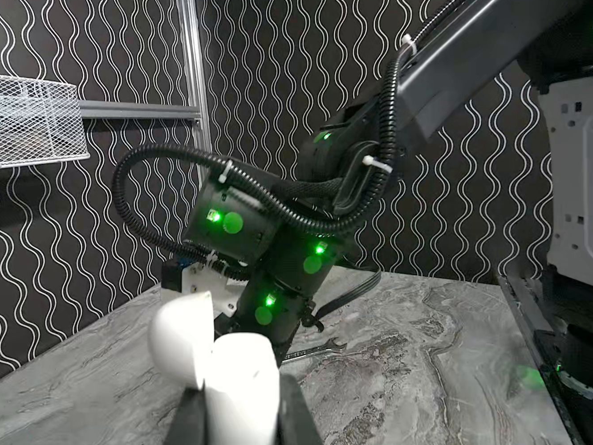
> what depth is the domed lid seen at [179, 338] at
77 mm.
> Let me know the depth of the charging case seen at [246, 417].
71 mm.
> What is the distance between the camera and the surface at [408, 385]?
419 mm.
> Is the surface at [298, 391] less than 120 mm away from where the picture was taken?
Yes.
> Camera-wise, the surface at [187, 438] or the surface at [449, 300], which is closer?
The surface at [187, 438].
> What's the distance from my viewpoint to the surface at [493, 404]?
397 mm.
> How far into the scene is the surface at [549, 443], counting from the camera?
353 mm.
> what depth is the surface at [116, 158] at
629 mm.
